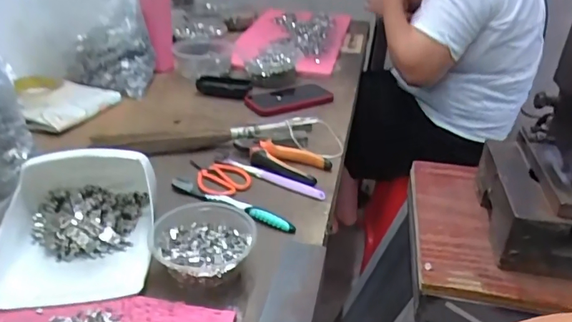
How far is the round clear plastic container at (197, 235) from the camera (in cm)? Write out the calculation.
Edges: (150, 242), (255, 242)
True size across the line of sight ≈ 11.1 cm
Apparent size = 255 − 150 = 105 px
Focal length ≈ 470 px
Distance from the camera = focal length × true size ÷ apparent size = 470 × 11.1 ÷ 105 = 49.7 cm
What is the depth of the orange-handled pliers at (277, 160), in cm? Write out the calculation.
Edges: (235, 140), (329, 171)
True size across the line of sight ≈ 14.9 cm
Apparent size = √((329 − 235)² + (171 − 140)²) = 99 px
Distance from the camera = focal length × true size ÷ apparent size = 470 × 14.9 ÷ 99 = 70.7 cm
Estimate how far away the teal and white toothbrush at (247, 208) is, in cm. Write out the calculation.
Edges: (172, 180), (296, 229)
True size across the line of sight ≈ 17.0 cm
Apparent size = √((296 − 172)² + (229 − 180)²) = 133 px
Distance from the camera = focal length × true size ÷ apparent size = 470 × 17.0 ÷ 133 = 60.1 cm
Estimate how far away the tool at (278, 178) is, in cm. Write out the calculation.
Edges: (220, 161), (325, 197)
True size across the line of sight ≈ 15.9 cm
Apparent size = √((325 − 220)² + (197 − 161)²) = 111 px
Distance from the camera = focal length × true size ÷ apparent size = 470 × 15.9 ÷ 111 = 67.3 cm
